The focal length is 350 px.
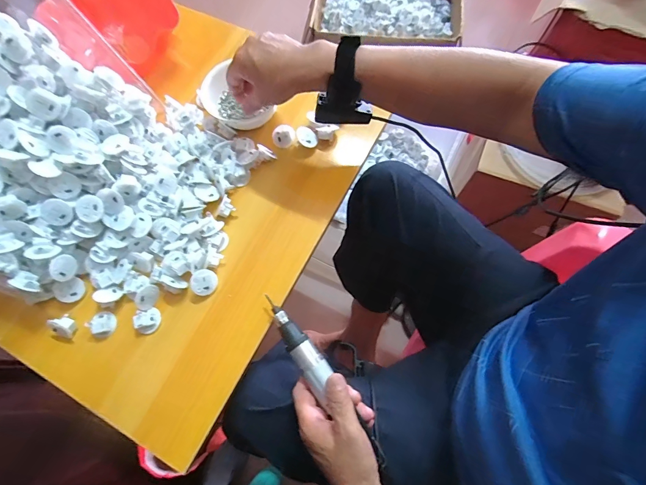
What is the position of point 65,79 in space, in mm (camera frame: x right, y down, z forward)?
(-312, -196, 426)

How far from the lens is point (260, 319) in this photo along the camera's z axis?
44.6cm

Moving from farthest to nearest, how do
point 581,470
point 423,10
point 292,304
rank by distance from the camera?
point 423,10
point 292,304
point 581,470

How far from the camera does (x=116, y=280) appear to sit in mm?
449

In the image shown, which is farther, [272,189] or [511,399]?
[272,189]

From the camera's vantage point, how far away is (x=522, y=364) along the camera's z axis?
346 millimetres

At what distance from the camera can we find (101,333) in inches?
16.87

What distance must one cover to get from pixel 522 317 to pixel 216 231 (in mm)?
380

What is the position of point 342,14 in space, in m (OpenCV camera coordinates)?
(0.058, -0.699, 1.104)

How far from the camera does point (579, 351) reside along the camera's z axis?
26.7cm

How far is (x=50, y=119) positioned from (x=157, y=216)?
0.523ft

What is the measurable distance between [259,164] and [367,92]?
0.619 feet

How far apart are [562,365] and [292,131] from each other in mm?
420

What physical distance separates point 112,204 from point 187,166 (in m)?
0.111

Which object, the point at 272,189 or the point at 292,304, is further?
the point at 292,304

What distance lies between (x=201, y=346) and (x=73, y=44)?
0.411 m

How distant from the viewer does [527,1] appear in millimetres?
1245

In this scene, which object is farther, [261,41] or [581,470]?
[261,41]

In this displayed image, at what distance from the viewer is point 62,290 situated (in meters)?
0.441

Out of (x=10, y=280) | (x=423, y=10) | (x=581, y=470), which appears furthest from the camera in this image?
(x=423, y=10)

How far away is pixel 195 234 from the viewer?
0.466 metres

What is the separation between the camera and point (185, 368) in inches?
16.39

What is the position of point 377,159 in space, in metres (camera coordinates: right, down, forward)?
(0.150, -0.231, 0.997)
